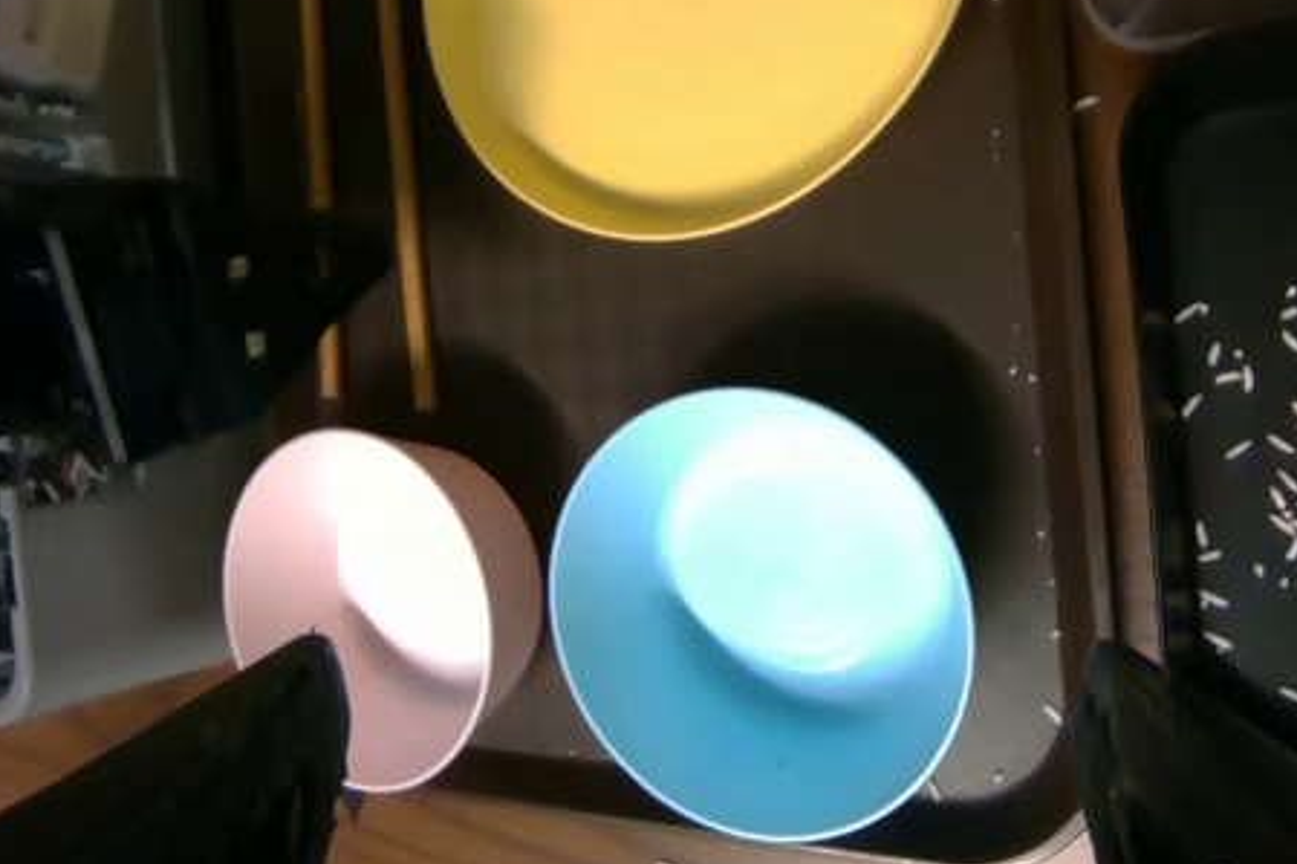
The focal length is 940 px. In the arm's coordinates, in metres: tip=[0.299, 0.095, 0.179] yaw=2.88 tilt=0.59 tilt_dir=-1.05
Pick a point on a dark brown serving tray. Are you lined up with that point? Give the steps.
Dark brown serving tray: at (891, 304)
Where the gripper would land: (987, 490)
Gap right in the image ≈ -0.028 m
Gap up in the image ≈ 0.053 m
Image right, in the arm's axes = (cos(yaw), sin(yaw)) = (cos(2.88), sin(2.88)) = (-0.966, 0.259)
Image up, in the arm's axes = (-sin(yaw), cos(yaw)) = (-0.259, -0.966)
Move = gap right · image right + gap up · image up = -0.028 · (-0.966, 0.259) + 0.053 · (-0.259, -0.966) = (0.013, -0.058) m
New position = tip + move = (0.299, 0.095) + (0.013, -0.058) = (0.312, 0.037) m
Distance to move = √(0.013² + (-0.058)²) = 0.059 m
Lined up (within 0.02 m)? 0.059 ≥ 0.02, so no
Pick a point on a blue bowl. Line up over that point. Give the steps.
Blue bowl: at (755, 588)
Where the gripper would land: (987, 490)
Gap right in the image ≈ -0.067 m
Gap up in the image ≈ -0.032 m
Image right, in the arm's axes = (cos(yaw), sin(yaw)) = (cos(2.88), sin(2.88)) = (-0.966, 0.259)
Image up, in the arm's axes = (-sin(yaw), cos(yaw)) = (-0.259, -0.966)
Move = gap right · image right + gap up · image up = -0.067 · (-0.966, 0.259) + (-0.032) · (-0.259, -0.966) = (0.073, 0.014) m
New position = tip + move = (0.299, 0.095) + (0.073, 0.014) = (0.372, 0.109) m
Distance to move = √(0.073² + 0.014²) = 0.074 m
Lined up already (within 0.02 m)? 0.074 ≥ 0.02, so no
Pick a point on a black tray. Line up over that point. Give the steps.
Black tray: at (1258, 163)
Where the gripper would land: (987, 490)
Gap right in the image ≈ 0.065 m
Gap up in the image ≈ 0.087 m
Image right, in the arm's axes = (cos(yaw), sin(yaw)) = (cos(2.88), sin(2.88)) = (-0.966, 0.259)
Image up, in the arm's axes = (-sin(yaw), cos(yaw)) = (-0.259, -0.966)
Move = gap right · image right + gap up · image up = 0.065 · (-0.966, 0.259) + 0.087 · (-0.259, -0.966) = (-0.085, -0.067) m
New position = tip + move = (0.299, 0.095) + (-0.085, -0.067) = (0.214, 0.028) m
Distance to move = √((-0.085)² + (-0.067)²) = 0.108 m
Lined up already (within 0.02 m)? 0.108 ≥ 0.02, so no
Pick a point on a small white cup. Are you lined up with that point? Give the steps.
Small white cup: at (376, 538)
Where the gripper would land: (987, 490)
Gap right in the image ≈ -0.219 m
Gap up in the image ≈ -0.031 m
Image right, in the arm's axes = (cos(yaw), sin(yaw)) = (cos(2.88), sin(2.88)) = (-0.966, 0.259)
Image up, in the arm's axes = (-sin(yaw), cos(yaw)) = (-0.259, -0.966)
Move = gap right · image right + gap up · image up = -0.219 · (-0.966, 0.259) + (-0.031) · (-0.259, -0.966) = (0.220, -0.027) m
New position = tip + move = (0.299, 0.095) + (0.220, -0.027) = (0.519, 0.068) m
Distance to move = √(0.220² + (-0.027)²) = 0.222 m
Lined up (within 0.02 m)? 0.222 ≥ 0.02, so no
